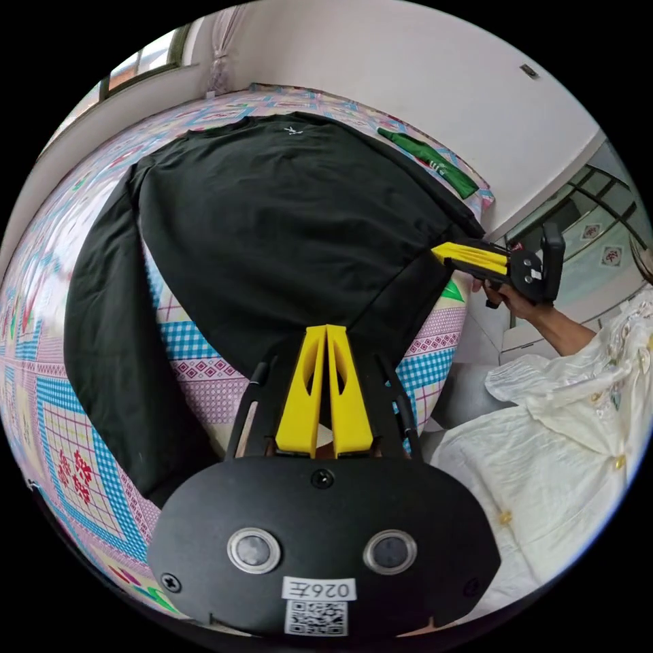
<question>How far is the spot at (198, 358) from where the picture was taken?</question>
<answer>124 millimeters</answer>
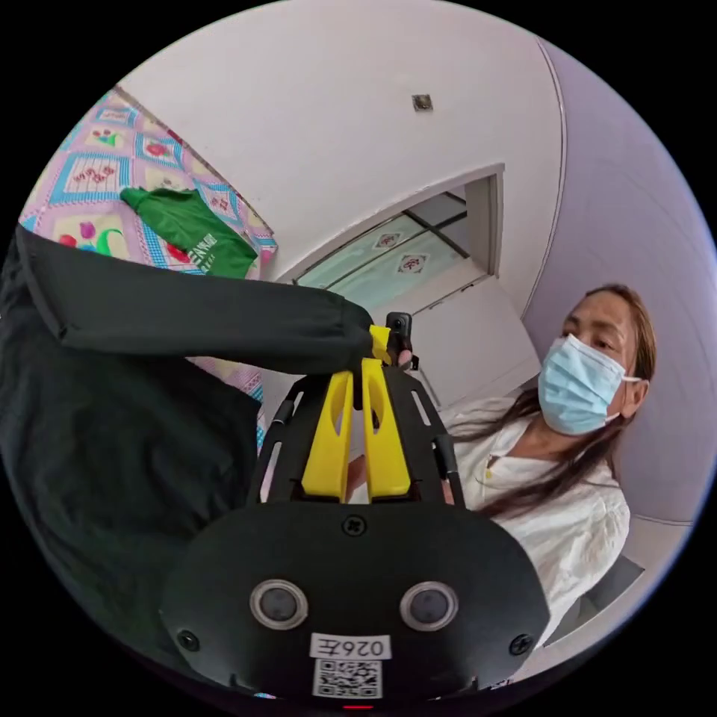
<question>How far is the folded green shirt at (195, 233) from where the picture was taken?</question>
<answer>345 millimeters</answer>
